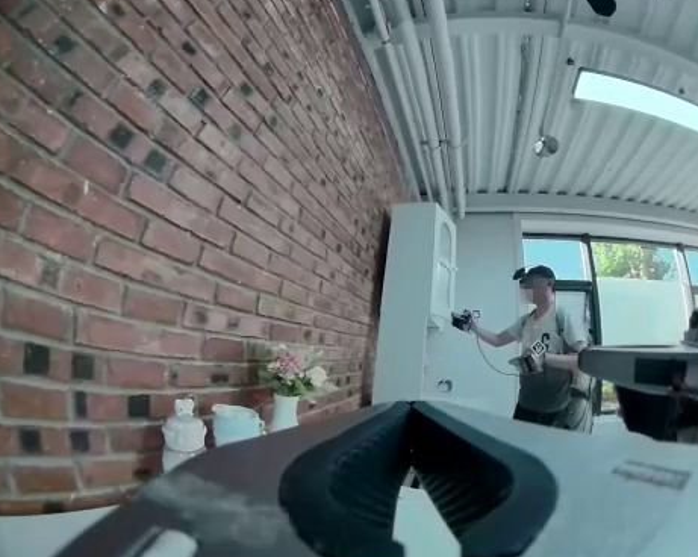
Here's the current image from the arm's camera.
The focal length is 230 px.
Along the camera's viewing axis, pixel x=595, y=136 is 104cm out.
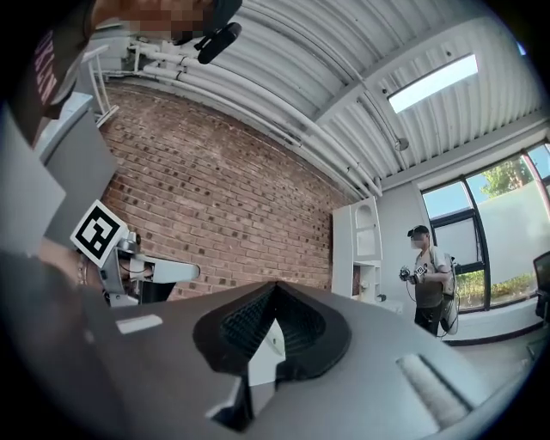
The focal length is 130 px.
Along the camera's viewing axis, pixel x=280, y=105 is 102cm out.
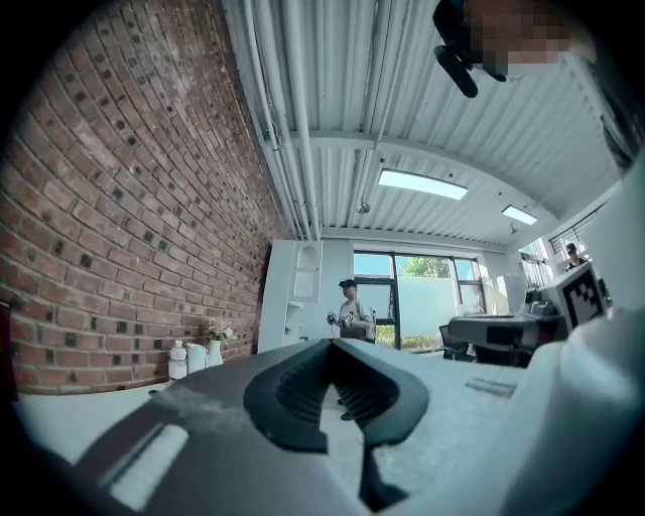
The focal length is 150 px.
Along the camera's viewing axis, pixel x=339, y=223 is 294cm out.
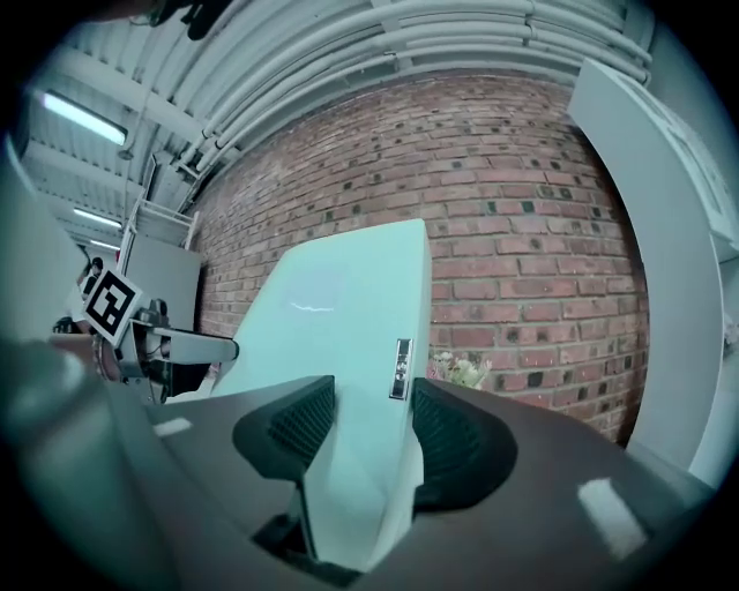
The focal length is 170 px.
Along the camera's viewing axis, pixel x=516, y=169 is 39cm out.
